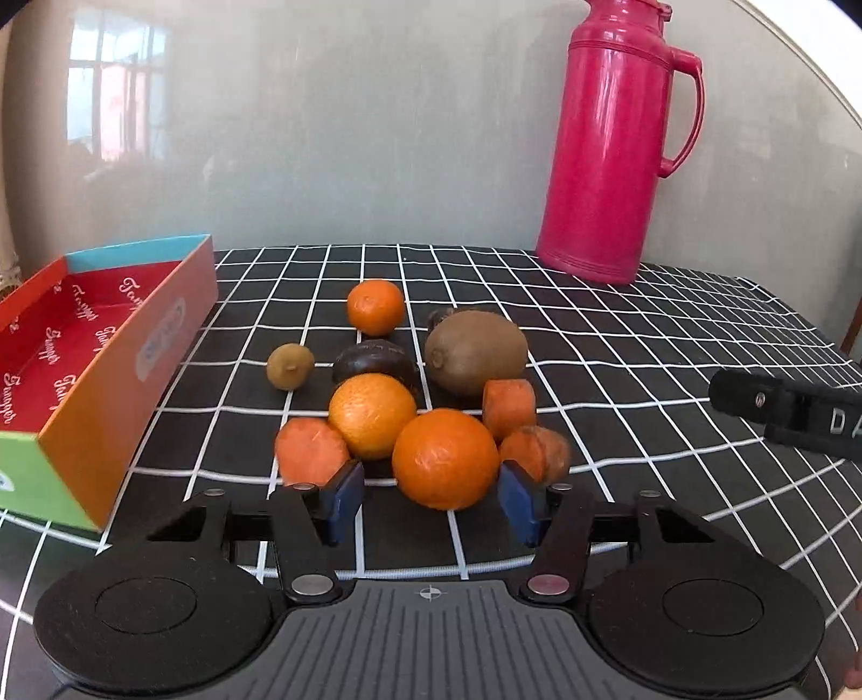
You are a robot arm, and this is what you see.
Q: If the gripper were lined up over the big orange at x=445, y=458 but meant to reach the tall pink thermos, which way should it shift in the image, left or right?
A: right
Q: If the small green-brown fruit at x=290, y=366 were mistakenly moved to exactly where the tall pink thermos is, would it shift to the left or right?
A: right
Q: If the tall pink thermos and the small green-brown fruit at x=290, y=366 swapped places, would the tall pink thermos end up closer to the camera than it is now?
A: yes
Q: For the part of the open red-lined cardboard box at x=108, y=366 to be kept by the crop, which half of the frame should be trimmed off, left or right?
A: right
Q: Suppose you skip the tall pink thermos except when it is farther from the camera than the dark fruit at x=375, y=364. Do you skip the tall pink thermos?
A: no
